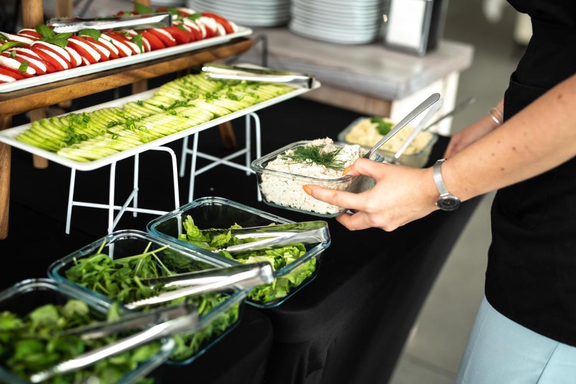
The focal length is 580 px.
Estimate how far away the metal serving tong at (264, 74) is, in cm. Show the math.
Edge pixels: (201, 69), (314, 81)
Actual span ≈ 27.7 cm
Span in pixels = sqrt((314 - 201)^2 + (81 - 69)^2) = 114 px
Distance from the camera = focal length * actual span / span in pixels = 580 * 27.7 / 114 = 140.9 cm
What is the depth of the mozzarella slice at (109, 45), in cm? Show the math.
Edge pixels: (99, 37), (118, 57)
Actual span ≈ 5.9 cm
Span in pixels = sqrt((118 - 99)^2 + (57 - 37)^2) = 28 px
Distance from the camera = focal length * actual span / span in pixels = 580 * 5.9 / 28 = 122.2 cm
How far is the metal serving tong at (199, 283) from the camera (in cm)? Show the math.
Edge pixels: (125, 305), (273, 278)
Actual span ≈ 20.5 cm
Span in pixels = sqrt((273 - 125)^2 + (305 - 278)^2) = 150 px
Distance from the camera = focal length * actual span / span in pixels = 580 * 20.5 / 150 = 79.3 cm
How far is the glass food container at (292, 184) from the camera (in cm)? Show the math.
Edge pixels: (256, 159), (344, 212)
Actual span ≈ 19.5 cm
Span in pixels = sqrt((344 - 256)^2 + (212 - 159)^2) = 103 px
Distance from the camera = focal length * actual span / span in pixels = 580 * 19.5 / 103 = 109.8 cm
